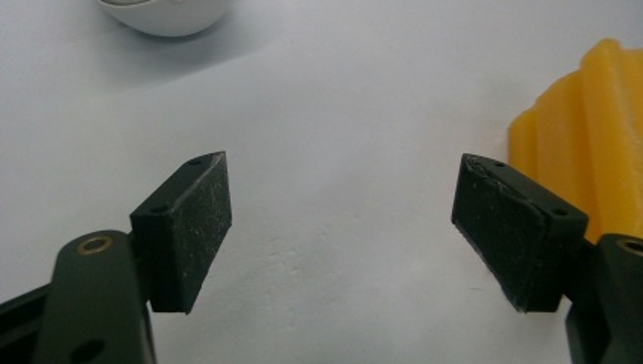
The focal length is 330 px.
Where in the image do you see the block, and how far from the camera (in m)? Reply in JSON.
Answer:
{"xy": [584, 152], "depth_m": 0.142}

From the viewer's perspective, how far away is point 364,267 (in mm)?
160

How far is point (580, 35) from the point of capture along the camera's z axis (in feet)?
0.88

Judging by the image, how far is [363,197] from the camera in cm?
17.7

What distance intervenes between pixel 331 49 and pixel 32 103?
0.584 feet

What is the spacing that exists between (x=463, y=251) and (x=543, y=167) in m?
0.06

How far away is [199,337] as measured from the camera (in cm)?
13.8

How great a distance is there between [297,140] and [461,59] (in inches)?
5.53

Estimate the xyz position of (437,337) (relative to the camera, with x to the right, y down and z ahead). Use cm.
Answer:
(5.3, 7.1, 14.9)

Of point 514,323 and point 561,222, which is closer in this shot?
point 561,222

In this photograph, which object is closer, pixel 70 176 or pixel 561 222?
pixel 561 222

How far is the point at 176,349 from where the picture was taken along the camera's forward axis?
0.14 meters

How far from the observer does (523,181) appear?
3.39 inches

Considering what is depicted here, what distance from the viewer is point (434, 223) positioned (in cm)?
17.5

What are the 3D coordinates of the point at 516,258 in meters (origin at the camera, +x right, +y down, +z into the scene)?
(0.048, 0.019, 0.080)

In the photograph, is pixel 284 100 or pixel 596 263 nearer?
pixel 596 263

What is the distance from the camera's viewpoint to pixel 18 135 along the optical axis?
170mm

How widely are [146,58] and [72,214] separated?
10.4 cm
